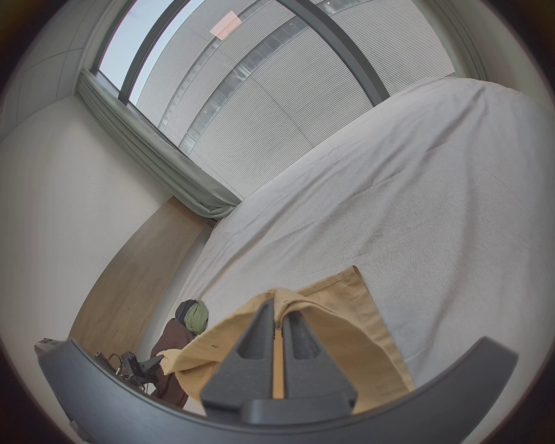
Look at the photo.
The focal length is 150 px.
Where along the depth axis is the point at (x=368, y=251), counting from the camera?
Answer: 0.215 metres.
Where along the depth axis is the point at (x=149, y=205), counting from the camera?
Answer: 0.972 metres.
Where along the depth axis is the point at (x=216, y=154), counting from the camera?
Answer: 1.073 metres.
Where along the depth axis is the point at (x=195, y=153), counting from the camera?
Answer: 1.073 metres.
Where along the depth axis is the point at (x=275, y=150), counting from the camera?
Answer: 1.023 metres.
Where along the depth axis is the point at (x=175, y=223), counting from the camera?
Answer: 1.051 metres.
